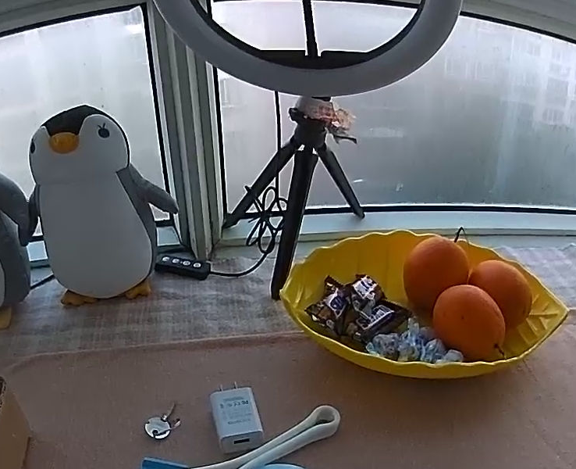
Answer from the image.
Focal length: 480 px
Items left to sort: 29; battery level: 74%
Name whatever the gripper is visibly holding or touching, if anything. Nothing that can be seen
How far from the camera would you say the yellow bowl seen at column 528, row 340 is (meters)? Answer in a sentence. Looking through the camera, the yellow bowl seen at column 528, row 340 is about 0.448 m away.
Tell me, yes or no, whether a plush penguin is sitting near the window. Yes, a plush penguin is sitting near the window.
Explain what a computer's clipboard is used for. It temporarily stores copied or cut data so that it can be pasted elsewhere.
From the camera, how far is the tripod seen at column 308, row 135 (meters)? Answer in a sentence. The depth of the tripod seen at column 308, row 135 is 0.497 m.
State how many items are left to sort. 29 items
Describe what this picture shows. A cloth-covered surface by some windows holds a yellow leaf-shaped bowl of orange fruit and wrapped candies, a white charger, a ring light on a black tripod and grey-and-white plush penguins.
